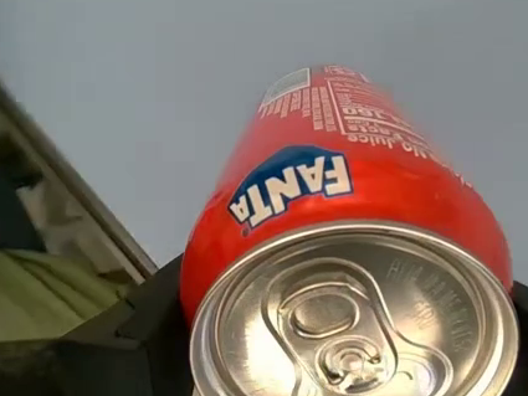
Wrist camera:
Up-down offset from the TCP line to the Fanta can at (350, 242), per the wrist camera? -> It's 0.028 m up.
